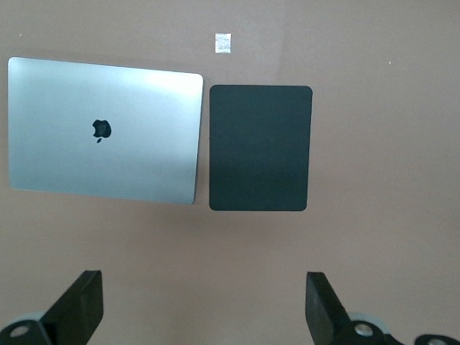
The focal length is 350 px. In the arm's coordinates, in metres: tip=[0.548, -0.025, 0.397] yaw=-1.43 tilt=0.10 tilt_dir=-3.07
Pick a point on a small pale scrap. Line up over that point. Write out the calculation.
Small pale scrap: pixel (222, 38)
Spot straight below the gripper: (221, 142)
Error right in the image ≈ 0.004 m
Error up in the image ≈ 0.162 m
Image right, in the arm's axes = (cos(yaw), sin(yaw)) = (cos(-1.43), sin(-1.43)) = (0.140, -0.990)
Image up, in the arm's axes = (-sin(yaw), cos(yaw)) = (0.990, 0.140)
Move = error right × image right + error up × image up = 0.004 × (0.140, -0.990) + 0.162 × (0.990, 0.140) = (0.161, 0.019) m
New position = tip + move = (0.548, -0.025) + (0.161, 0.019) = (0.709, -0.006) m
Distance to move = √(0.161² + 0.019²) = 0.162 m
Already lined up (within 0.02 m)? 0.162 ≥ 0.02, so no
